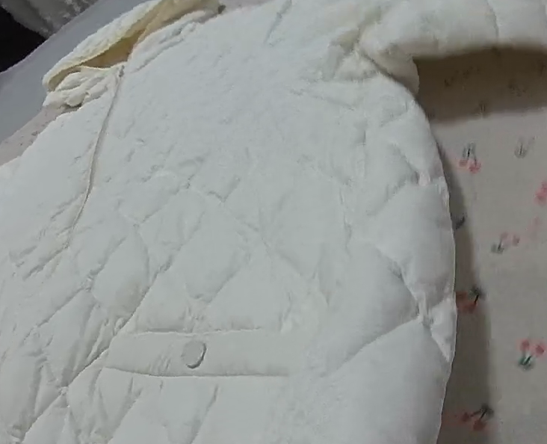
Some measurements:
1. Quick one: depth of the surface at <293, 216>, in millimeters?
219
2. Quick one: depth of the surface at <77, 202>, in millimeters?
358
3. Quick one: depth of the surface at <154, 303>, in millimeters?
224
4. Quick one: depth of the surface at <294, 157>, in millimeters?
250
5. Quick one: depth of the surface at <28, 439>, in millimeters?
198
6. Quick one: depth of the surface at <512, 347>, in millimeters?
150
